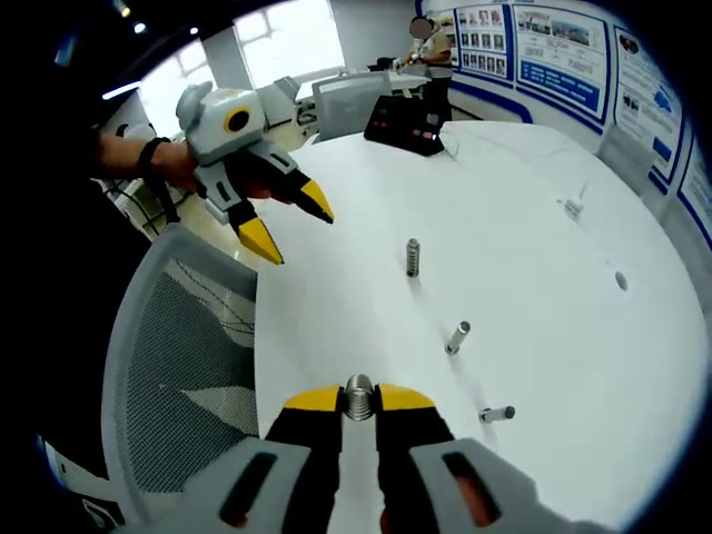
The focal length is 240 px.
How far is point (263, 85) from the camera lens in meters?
2.839

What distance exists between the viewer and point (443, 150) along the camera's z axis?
1.604 feet

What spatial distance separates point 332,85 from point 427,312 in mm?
1362

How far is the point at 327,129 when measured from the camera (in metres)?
1.157

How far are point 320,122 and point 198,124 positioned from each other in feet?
4.087

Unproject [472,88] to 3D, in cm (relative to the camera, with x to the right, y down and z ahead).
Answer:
(156.5, -261.4, 219.5)

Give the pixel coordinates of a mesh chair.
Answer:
[190,368]

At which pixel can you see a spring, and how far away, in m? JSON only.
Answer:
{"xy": [356, 394], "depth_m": 0.105}

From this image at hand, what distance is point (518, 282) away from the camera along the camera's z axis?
260 millimetres

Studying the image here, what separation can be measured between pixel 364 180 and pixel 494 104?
3020 millimetres

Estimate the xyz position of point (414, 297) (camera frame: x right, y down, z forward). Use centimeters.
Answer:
(6.5, 2.6, 27.5)

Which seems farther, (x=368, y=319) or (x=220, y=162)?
(x=368, y=319)

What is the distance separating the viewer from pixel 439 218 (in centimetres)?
34.8

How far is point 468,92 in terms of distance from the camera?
2316 mm

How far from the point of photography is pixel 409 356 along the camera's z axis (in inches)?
9.21

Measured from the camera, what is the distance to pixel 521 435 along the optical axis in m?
0.155

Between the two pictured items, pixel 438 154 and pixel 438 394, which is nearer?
pixel 438 394

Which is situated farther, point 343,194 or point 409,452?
point 343,194

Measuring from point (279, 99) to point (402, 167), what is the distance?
4237 mm
